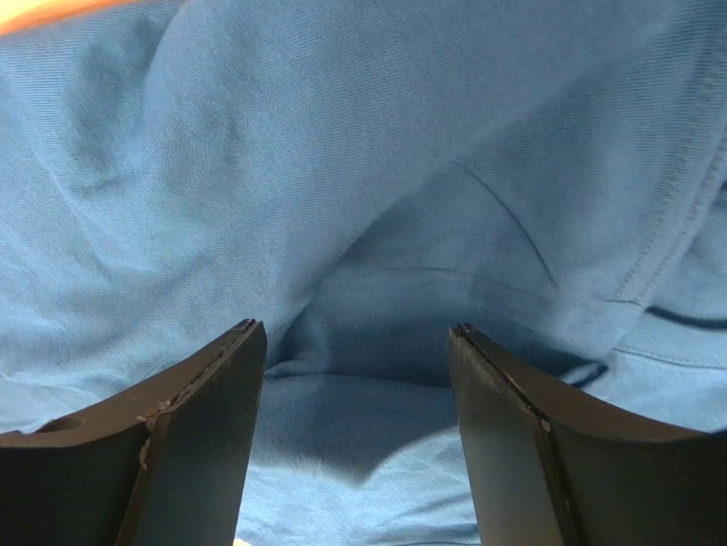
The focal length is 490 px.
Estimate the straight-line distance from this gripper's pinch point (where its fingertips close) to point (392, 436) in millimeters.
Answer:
64

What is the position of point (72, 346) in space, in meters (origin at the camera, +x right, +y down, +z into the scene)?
(-0.149, 0.038, 0.247)

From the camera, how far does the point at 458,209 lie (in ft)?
0.486

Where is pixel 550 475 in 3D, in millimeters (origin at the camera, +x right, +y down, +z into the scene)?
(27, 29, 70)

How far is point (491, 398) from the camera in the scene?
9.9 cm

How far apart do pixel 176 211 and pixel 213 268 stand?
0.026 meters

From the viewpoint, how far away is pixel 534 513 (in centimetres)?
7.7

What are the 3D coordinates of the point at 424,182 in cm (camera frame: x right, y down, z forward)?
(1.8, -2.6, 14.3)

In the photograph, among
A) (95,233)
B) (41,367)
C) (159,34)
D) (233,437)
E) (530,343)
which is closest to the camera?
(233,437)

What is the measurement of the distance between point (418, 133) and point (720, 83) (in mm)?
68

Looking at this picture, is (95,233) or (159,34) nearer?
(159,34)

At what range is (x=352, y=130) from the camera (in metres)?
0.135

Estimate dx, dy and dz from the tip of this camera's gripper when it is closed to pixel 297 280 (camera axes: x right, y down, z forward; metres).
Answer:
(-0.021, -0.014, 0.027)

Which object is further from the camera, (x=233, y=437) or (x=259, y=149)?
(x=259, y=149)

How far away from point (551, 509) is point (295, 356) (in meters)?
0.146

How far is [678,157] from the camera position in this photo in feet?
0.392

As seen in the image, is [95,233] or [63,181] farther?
[95,233]

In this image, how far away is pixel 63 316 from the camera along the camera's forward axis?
0.233 meters

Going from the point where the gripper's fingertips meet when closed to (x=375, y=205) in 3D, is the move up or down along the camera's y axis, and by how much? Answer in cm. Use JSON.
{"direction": "up", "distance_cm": 3.7}

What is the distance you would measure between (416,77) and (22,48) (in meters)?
0.112

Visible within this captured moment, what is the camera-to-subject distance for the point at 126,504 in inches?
2.51

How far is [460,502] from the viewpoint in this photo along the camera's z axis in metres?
0.239

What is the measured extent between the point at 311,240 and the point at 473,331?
0.063 metres

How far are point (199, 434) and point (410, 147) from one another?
89 millimetres

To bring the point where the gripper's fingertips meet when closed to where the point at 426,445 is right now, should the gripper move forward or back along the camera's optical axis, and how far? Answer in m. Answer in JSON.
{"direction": "forward", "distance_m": 0.042}

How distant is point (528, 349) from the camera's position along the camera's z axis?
0.168 meters

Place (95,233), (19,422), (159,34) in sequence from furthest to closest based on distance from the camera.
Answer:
1. (19,422)
2. (95,233)
3. (159,34)
